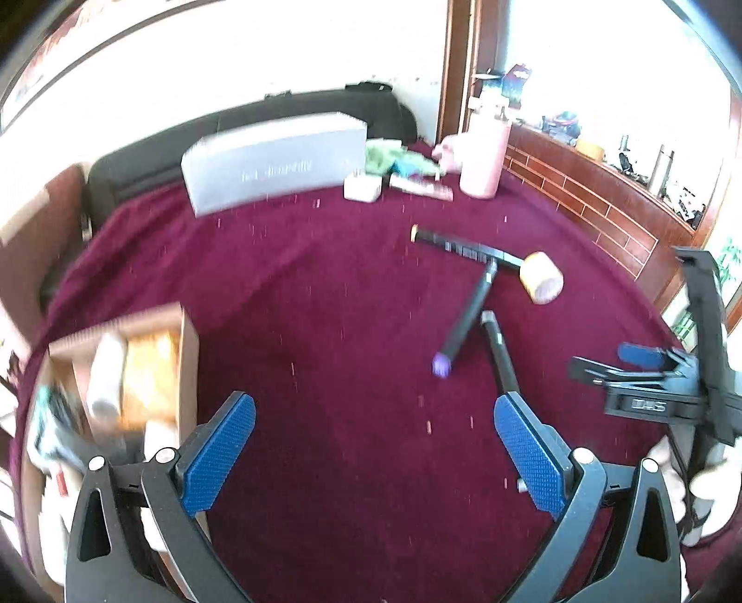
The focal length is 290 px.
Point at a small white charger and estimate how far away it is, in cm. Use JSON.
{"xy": [363, 189], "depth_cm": 38.4}
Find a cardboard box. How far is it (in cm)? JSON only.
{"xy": [187, 367], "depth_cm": 17.5}
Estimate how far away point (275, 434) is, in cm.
17.2
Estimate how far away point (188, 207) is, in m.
0.393
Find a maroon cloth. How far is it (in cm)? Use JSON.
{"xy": [352, 288], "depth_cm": 26.9}
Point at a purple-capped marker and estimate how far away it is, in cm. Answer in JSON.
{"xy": [466, 320], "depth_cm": 22.6}
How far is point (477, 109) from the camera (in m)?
0.337
